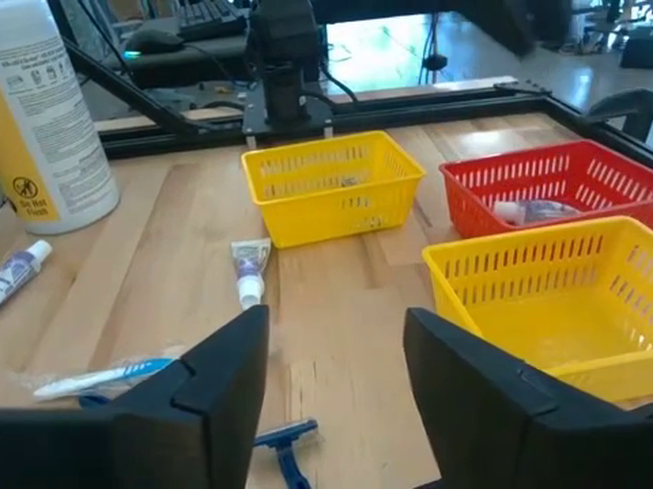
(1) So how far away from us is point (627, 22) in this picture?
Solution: 375.9 centimeters
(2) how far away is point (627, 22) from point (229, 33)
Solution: 411.7 centimeters
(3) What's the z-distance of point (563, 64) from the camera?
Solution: 369.3 centimeters
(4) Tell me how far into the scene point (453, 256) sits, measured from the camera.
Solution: 30.1 centimeters
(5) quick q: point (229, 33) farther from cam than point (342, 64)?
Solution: no
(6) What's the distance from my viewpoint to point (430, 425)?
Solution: 9.1 centimeters
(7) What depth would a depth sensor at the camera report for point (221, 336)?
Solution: 8.4 centimeters
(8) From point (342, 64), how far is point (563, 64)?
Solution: 181.3 centimeters
